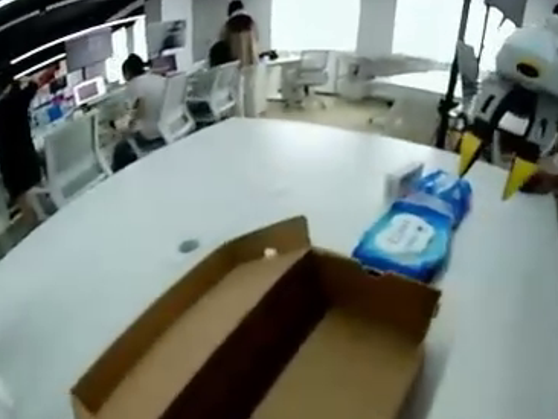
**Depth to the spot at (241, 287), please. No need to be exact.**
36 cm

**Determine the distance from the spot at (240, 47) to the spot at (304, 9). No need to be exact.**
240 cm

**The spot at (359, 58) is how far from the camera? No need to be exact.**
451 cm

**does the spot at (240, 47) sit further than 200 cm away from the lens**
yep

